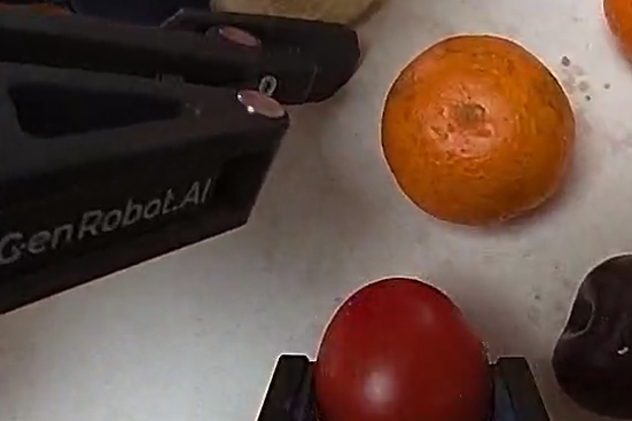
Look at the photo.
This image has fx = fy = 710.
- If the robot picked up the dark purple fruit at (630, 338) and carried it over to the large orange at (477, 127), would it move up or down in the image?
= up
- Considering the location of the red tomato at (403, 376), what displacement along the camera's left/right, up/down and forward/back would the large orange at (477, 127) need to reach it? Measure in mm.
= left 13, down 39, back 17
- Would a person carrying the dark purple fruit at (630, 338) over to the red tomato at (403, 376) have to move it toward the right or the left side of the photo?
= left
- Would a 56 mm gap between the fingers be too small for the large orange at (477, 127)? Write 1 for yes and 0 for no.
= 0
